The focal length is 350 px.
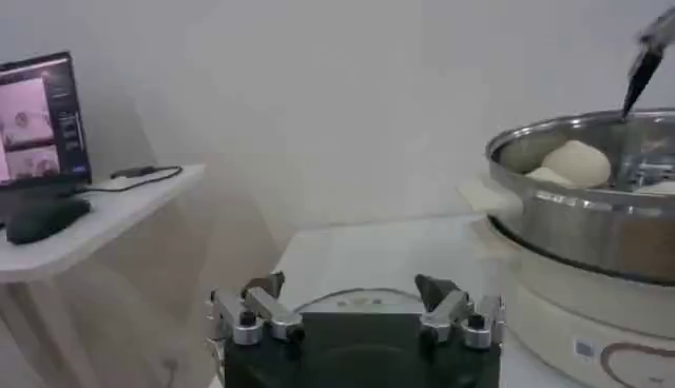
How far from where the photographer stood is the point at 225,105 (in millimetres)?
773

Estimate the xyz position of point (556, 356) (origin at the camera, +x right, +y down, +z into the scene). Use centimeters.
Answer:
(23.0, 16.9, 35.9)

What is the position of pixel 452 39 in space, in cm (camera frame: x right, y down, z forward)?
(21.3, -28.1, 62.7)

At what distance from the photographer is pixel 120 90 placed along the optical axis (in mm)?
813

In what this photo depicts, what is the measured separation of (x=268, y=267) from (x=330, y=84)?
19.31 inches

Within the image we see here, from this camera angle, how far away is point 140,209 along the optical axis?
0.519m

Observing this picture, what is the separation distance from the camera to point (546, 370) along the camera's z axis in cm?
37.9

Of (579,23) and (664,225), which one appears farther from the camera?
(579,23)

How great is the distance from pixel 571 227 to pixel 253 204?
68.8 centimetres

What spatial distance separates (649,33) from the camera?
0.305 metres

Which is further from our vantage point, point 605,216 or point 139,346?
point 139,346

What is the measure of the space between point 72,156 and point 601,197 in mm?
865

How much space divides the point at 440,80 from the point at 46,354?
163.0 cm

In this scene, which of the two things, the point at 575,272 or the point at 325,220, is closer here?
the point at 575,272

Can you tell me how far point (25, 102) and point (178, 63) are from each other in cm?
31.7

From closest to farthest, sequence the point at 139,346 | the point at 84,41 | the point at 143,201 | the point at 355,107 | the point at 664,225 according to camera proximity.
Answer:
the point at 664,225, the point at 143,201, the point at 355,107, the point at 84,41, the point at 139,346

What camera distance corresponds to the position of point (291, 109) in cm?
74.3

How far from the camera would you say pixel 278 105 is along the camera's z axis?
0.747 meters

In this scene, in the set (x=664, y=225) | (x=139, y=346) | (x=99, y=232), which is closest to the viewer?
(x=664, y=225)

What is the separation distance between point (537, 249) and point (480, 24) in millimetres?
454

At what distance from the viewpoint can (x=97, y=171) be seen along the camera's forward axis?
908 millimetres

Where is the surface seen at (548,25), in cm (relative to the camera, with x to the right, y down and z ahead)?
(36.2, -28.6, 58.4)

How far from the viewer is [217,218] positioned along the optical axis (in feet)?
2.915
